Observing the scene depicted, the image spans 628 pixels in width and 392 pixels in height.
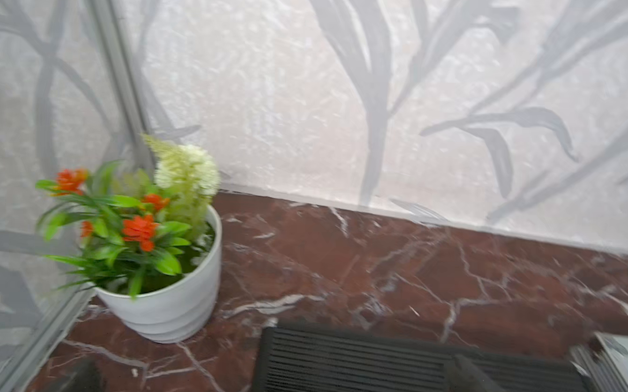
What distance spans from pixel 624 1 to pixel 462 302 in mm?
352

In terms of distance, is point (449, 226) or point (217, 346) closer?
point (217, 346)

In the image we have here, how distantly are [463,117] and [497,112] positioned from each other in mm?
41

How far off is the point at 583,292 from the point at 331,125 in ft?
1.303

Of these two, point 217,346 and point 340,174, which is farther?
point 340,174

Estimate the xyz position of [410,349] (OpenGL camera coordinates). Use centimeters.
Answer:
(8.6, -13.1, -29.5)

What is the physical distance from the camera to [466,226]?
52.1cm

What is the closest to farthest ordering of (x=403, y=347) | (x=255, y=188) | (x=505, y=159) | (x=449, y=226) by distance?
(x=403, y=347) < (x=505, y=159) < (x=449, y=226) < (x=255, y=188)

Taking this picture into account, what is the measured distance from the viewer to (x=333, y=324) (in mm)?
373

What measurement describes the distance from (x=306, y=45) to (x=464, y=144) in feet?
0.854

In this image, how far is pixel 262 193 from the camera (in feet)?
1.769

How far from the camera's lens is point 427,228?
0.510 meters

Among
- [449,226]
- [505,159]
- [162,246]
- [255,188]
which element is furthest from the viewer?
[255,188]

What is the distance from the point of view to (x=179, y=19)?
413mm

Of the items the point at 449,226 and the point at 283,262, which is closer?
the point at 283,262

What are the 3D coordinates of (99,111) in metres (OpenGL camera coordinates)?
(-0.314, 0.116, -0.434)

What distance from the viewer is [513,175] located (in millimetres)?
495

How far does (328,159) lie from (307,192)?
0.071 meters

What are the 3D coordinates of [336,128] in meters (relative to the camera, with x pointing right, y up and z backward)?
(0.033, 0.096, -0.484)

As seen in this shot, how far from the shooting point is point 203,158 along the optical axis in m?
0.322

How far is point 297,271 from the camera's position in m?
0.425

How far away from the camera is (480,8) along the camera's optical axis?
1.238ft

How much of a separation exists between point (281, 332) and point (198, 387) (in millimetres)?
107
